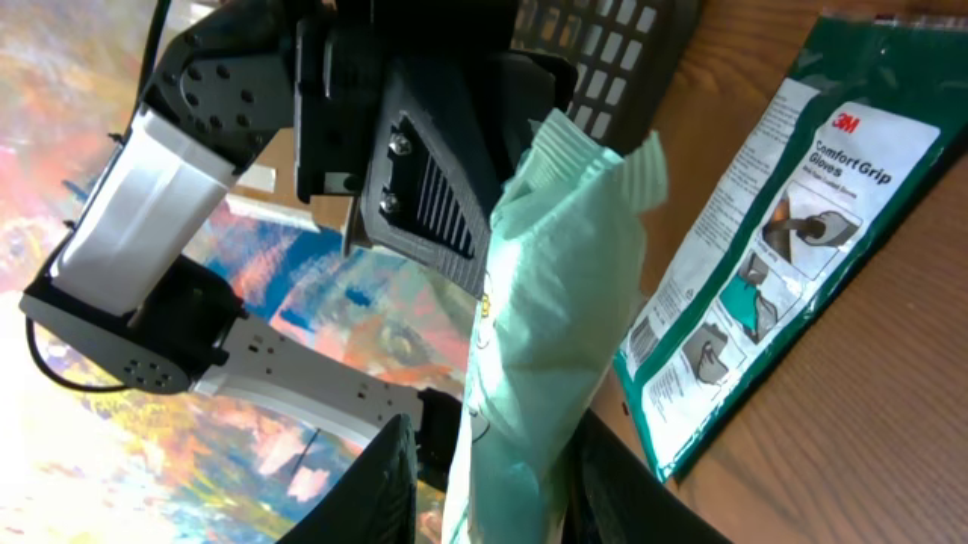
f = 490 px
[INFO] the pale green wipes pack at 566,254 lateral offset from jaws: right 0.013 m
